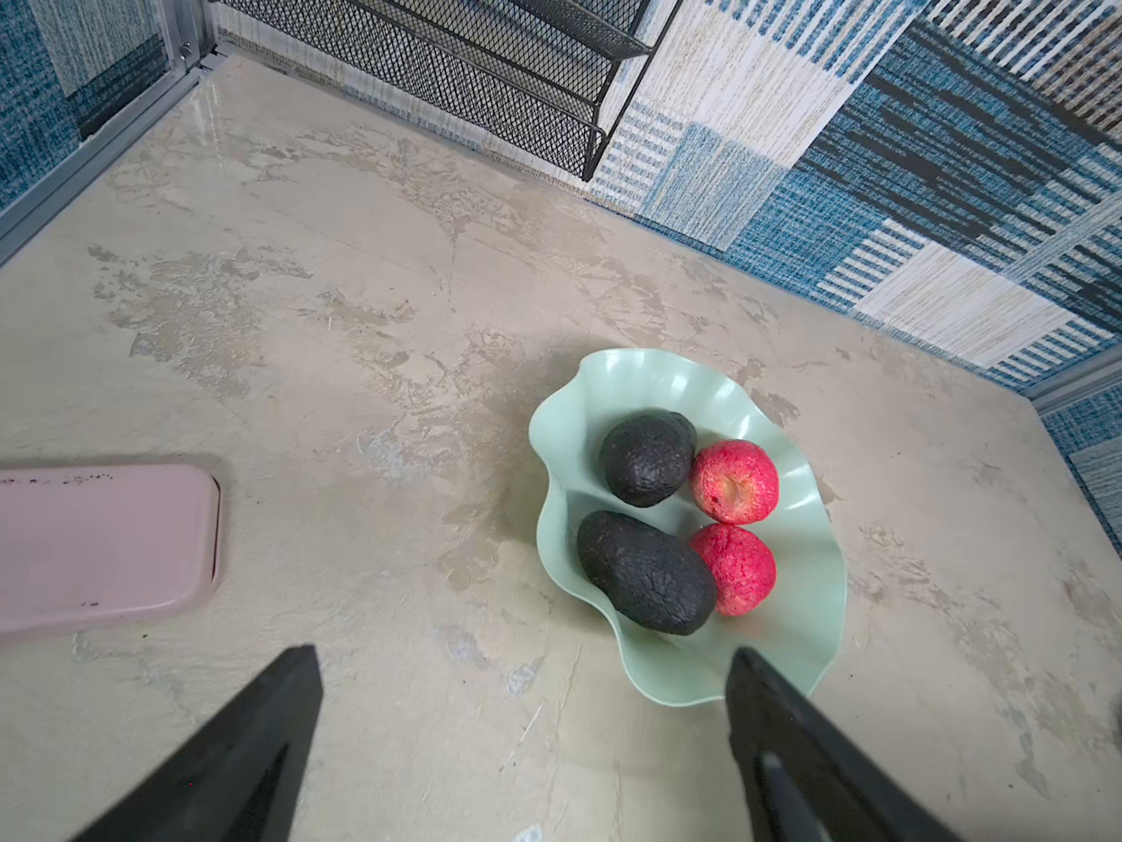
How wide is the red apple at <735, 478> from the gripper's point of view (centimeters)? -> My estimate is 5.8 cm.
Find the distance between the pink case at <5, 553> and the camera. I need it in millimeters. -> Estimated at 202 mm.
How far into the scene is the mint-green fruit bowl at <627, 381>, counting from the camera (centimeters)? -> Its depth is about 35.4 cm.
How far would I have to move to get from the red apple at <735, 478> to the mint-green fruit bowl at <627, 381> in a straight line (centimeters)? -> They're about 9.8 cm apart.
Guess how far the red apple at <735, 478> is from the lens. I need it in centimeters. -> Depth: 32.1 cm.
